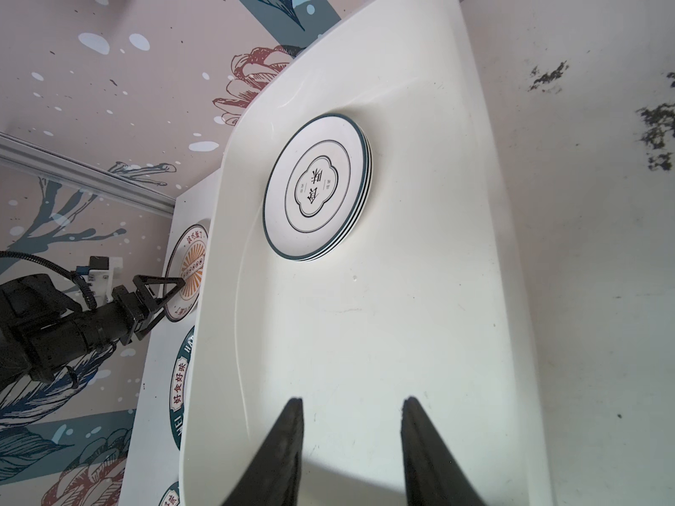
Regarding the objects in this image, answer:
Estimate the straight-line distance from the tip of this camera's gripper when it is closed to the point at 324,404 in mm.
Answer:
232

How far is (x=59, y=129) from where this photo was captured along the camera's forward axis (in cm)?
55.2

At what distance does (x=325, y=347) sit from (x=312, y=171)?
20.8 cm

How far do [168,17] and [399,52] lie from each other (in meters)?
0.300

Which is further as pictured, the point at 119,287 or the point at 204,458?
the point at 119,287

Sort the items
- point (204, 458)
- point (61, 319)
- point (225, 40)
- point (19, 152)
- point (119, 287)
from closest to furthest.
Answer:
point (204, 458)
point (225, 40)
point (61, 319)
point (119, 287)
point (19, 152)

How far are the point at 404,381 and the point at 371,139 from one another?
25.4cm

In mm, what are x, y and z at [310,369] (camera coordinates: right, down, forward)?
(-30, 124, 327)

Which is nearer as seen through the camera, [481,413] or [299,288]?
[481,413]

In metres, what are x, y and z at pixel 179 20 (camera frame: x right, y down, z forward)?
(-0.201, -0.279, 0.370)

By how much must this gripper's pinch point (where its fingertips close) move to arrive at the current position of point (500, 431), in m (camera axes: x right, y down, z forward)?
(0.112, 0.070, 0.102)

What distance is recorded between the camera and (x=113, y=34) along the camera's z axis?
0.390 m

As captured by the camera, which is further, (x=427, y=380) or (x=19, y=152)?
(x=19, y=152)

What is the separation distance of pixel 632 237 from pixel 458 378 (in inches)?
5.86

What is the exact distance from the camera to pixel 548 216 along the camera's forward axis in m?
0.208

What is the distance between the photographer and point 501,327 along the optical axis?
0.693 feet

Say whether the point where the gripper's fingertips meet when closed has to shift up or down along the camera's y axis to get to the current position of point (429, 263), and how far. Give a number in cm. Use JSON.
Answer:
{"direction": "up", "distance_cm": 4.0}

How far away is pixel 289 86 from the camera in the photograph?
1.171 ft

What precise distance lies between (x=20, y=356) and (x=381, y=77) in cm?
55.1

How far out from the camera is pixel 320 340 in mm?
326

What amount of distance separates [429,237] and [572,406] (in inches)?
6.06

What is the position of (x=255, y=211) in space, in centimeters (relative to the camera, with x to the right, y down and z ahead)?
(-11.6, -5.6, 41.4)

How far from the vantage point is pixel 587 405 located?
171 mm

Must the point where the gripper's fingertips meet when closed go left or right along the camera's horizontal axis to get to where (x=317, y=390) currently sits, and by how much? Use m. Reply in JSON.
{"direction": "left", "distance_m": 0.025}

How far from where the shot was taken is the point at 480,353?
0.715 ft

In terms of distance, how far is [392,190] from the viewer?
0.307 m

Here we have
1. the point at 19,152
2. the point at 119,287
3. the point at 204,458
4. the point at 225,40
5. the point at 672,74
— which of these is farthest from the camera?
the point at 19,152
